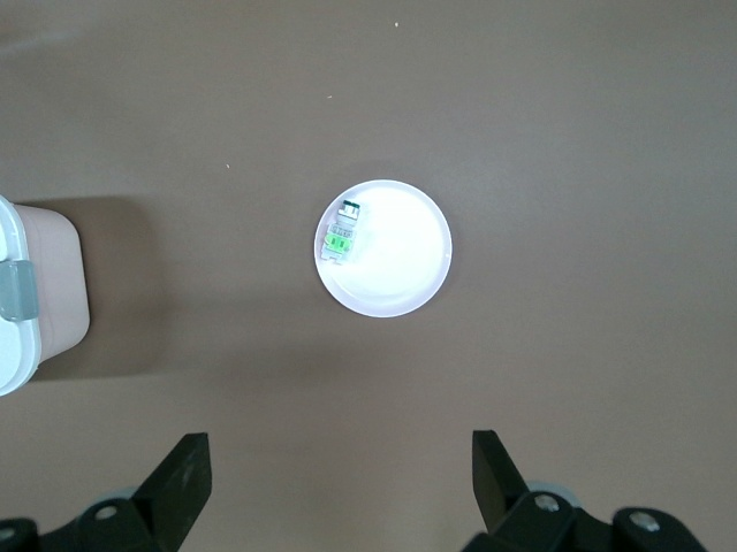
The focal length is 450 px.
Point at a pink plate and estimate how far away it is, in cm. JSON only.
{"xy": [403, 259], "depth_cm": 61.3}
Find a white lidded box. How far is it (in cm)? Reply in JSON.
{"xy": [40, 289], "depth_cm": 51.2}
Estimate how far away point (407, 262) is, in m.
0.613
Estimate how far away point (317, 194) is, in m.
0.610
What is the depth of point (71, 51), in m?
0.597
